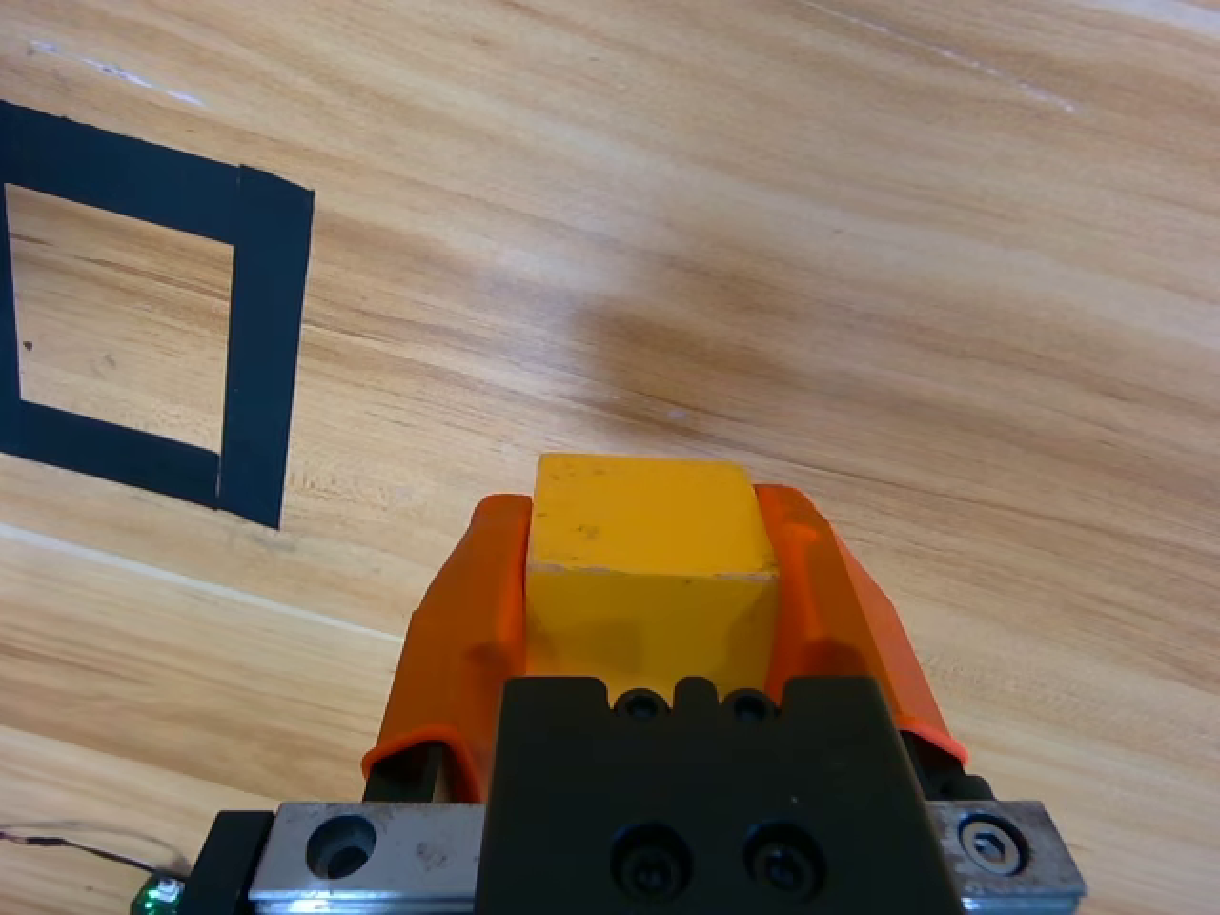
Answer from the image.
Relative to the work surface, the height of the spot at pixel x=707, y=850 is 14.6 cm.
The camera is 19.2 cm above the work surface.
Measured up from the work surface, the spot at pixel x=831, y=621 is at 10.3 cm.
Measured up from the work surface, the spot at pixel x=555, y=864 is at 14.8 cm.
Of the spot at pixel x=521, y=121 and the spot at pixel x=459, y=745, the spot at pixel x=521, y=121 is lower.
